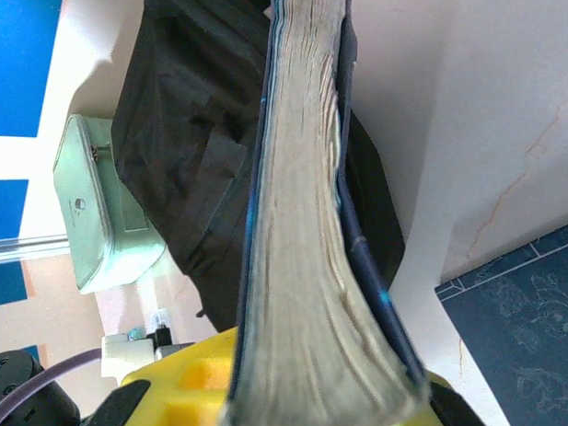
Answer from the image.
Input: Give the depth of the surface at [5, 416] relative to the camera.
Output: roughly 0.194 m
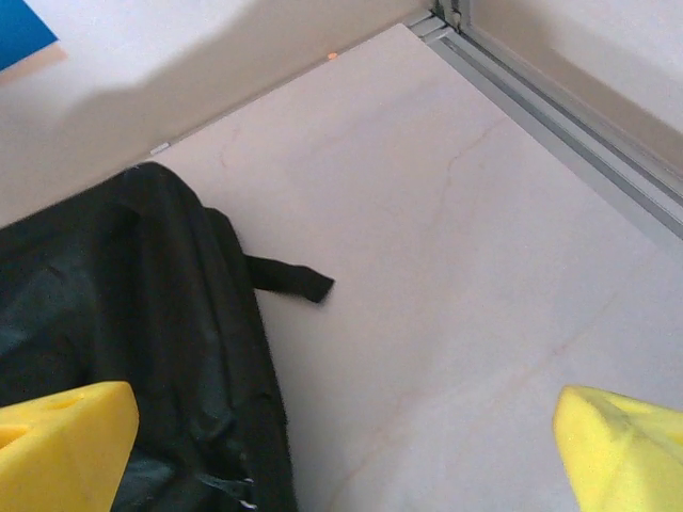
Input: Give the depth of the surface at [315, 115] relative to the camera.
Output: roughly 0.425 m
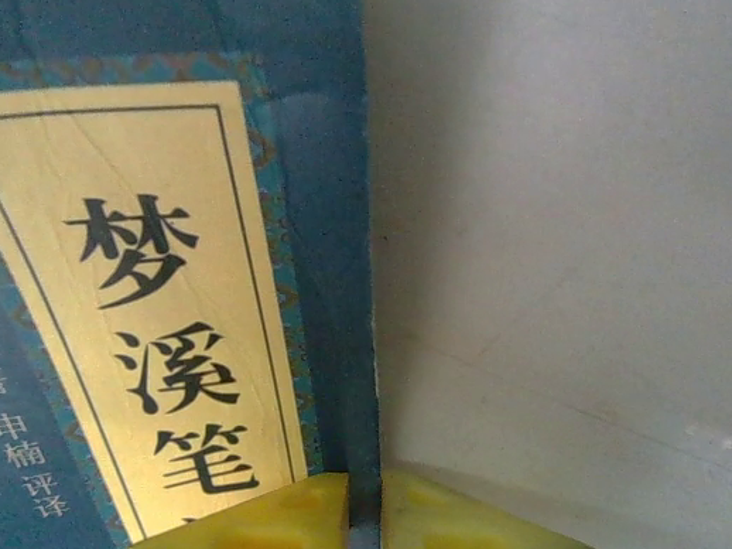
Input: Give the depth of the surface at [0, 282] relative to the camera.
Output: roughly 0.068 m
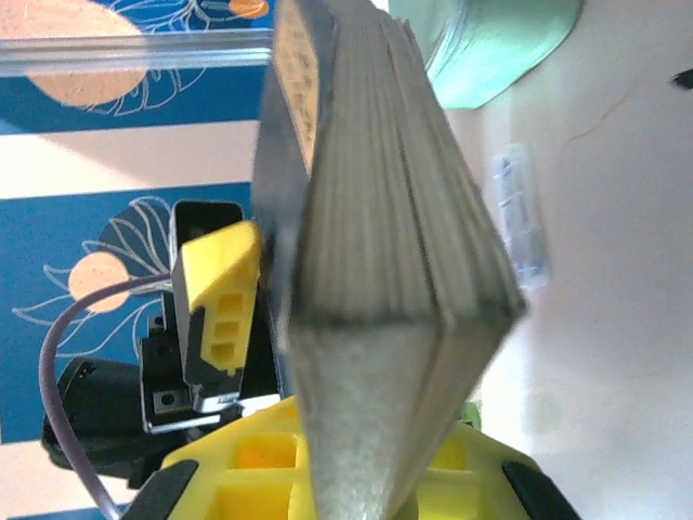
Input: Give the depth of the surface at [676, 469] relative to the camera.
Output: roughly 0.236 m
